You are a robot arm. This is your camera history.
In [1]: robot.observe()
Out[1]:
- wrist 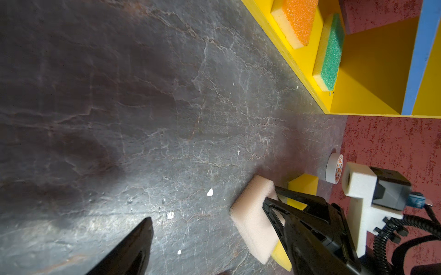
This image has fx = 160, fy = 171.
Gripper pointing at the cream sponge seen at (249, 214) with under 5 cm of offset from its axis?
no
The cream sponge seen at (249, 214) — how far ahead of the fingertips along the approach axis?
Estimated 7.4 cm.
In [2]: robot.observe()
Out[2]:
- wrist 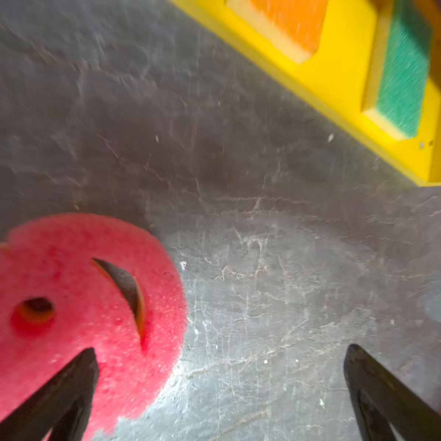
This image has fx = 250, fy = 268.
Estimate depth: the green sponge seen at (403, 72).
Somewhere near 23.9 cm.
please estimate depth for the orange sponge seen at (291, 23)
17.0 cm from the camera.
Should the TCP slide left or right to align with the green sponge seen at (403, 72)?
Right!
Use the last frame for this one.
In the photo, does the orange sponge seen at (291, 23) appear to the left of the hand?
no
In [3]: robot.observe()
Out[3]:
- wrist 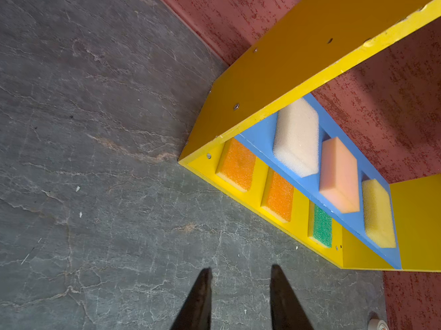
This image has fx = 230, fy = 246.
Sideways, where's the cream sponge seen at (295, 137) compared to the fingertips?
It's 7.9 cm to the right.
